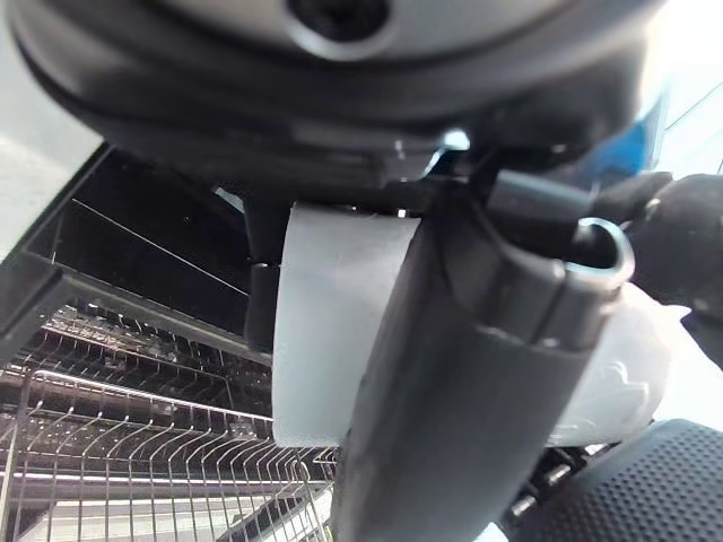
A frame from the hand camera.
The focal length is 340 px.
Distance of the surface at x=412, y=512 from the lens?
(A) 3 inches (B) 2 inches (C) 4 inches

(A)

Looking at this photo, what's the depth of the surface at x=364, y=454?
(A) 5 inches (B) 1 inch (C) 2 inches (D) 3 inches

(D)

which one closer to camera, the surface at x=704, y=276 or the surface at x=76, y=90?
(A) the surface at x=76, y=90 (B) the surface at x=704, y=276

(A)

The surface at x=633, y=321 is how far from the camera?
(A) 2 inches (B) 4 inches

(B)

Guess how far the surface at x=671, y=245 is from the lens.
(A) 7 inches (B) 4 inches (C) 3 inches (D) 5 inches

(D)

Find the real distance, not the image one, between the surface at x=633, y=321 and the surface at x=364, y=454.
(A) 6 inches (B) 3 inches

(B)

